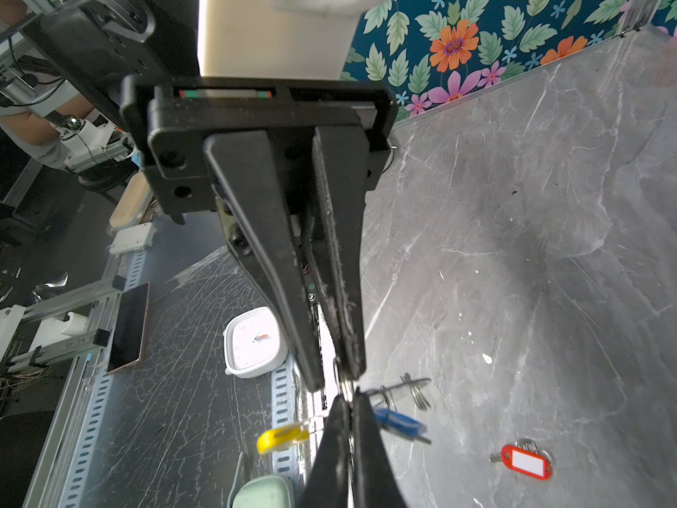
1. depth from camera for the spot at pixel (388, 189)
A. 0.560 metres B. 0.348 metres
A.
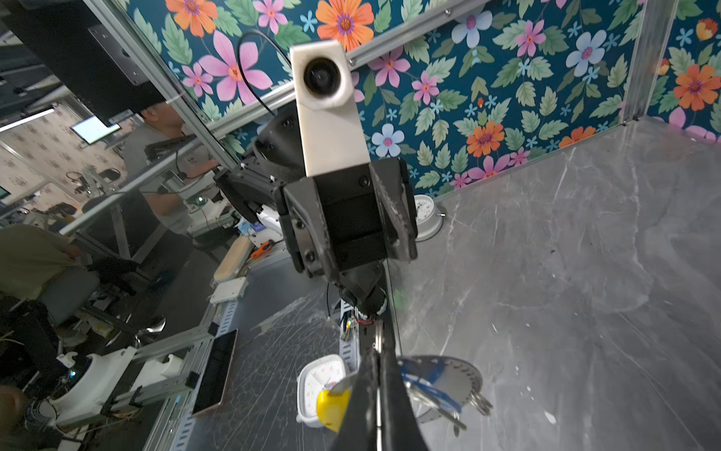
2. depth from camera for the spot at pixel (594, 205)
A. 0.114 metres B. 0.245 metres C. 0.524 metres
C.
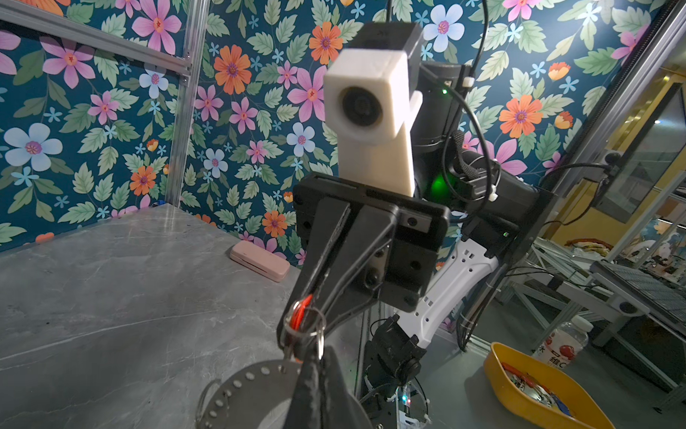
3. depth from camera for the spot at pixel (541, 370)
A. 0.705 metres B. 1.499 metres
A.
